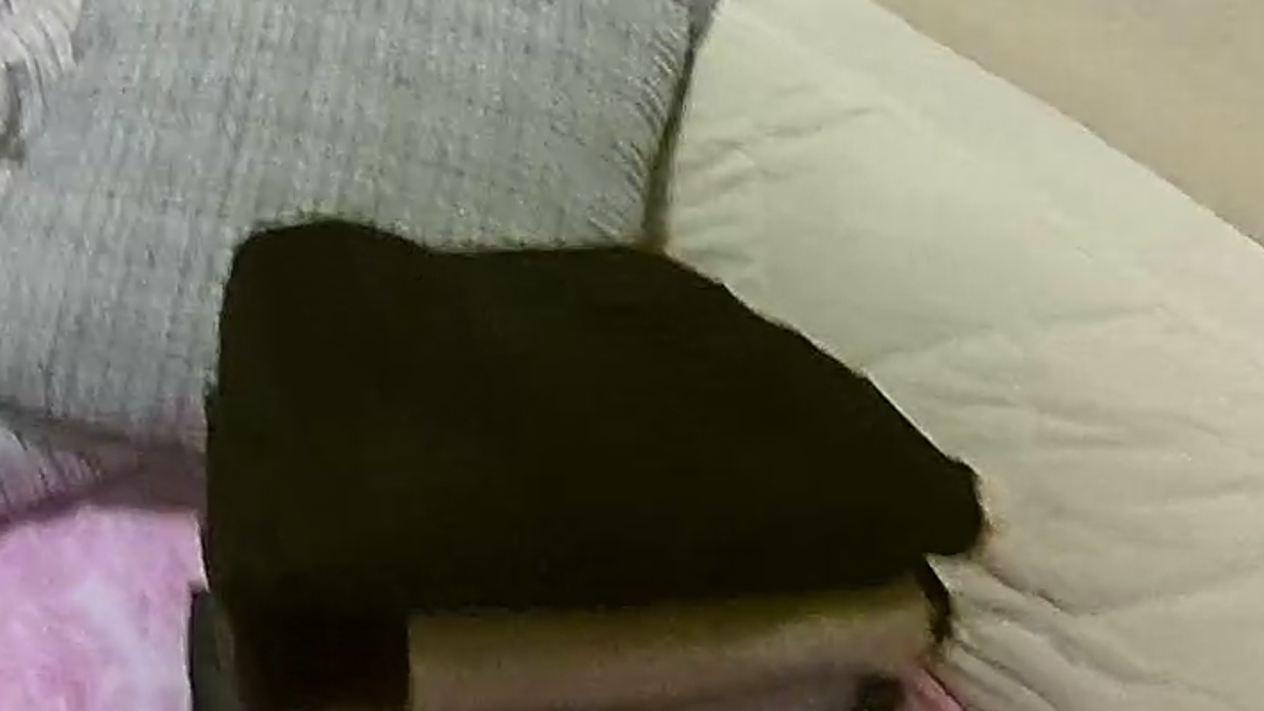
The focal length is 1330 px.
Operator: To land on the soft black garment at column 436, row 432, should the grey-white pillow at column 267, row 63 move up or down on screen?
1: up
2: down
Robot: 2
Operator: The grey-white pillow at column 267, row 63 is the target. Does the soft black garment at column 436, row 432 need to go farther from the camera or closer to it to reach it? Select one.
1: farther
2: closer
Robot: 1
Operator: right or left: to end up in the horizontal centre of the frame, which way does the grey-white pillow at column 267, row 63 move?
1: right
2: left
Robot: 1
